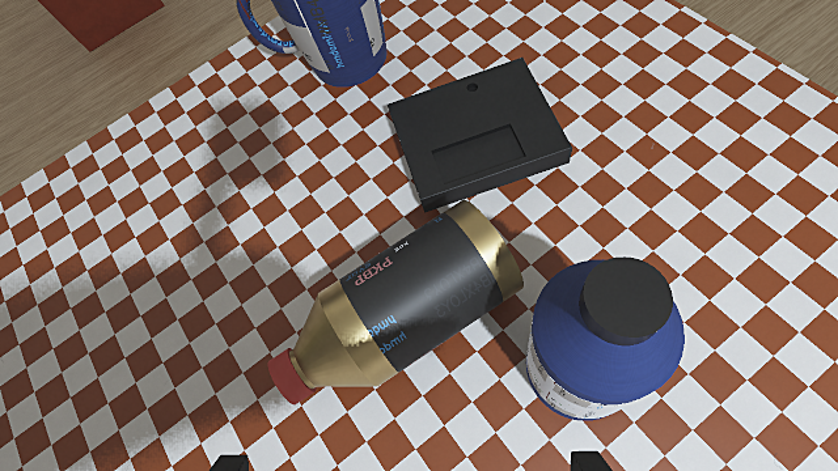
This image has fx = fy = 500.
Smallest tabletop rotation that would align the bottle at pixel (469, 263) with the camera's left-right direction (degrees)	32°
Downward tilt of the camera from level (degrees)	63°
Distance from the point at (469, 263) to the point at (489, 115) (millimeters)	141 mm
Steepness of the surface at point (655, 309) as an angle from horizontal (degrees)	0°
